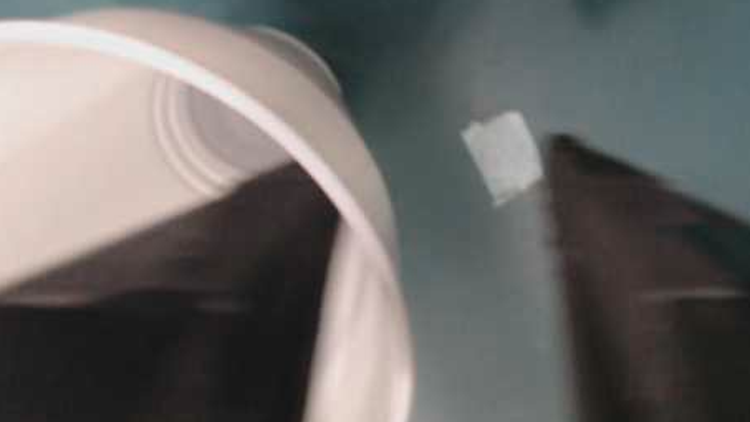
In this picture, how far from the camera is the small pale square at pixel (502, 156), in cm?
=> 20.1 centimeters
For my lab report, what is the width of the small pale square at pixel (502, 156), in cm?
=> 1.3 centimeters
